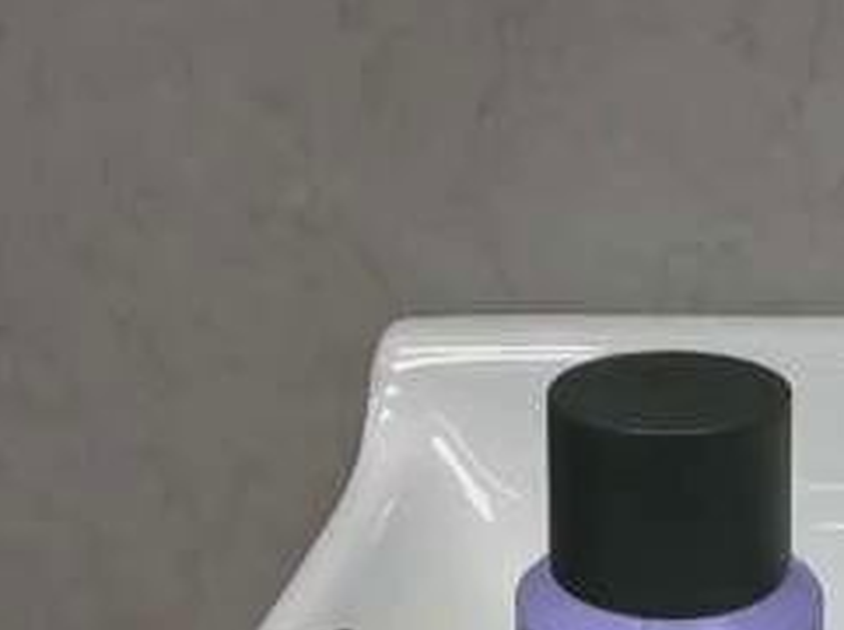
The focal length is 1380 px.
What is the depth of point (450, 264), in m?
0.399
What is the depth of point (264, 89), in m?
0.388
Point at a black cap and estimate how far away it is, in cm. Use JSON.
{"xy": [667, 446], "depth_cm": 17.4}
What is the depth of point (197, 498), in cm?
43.4
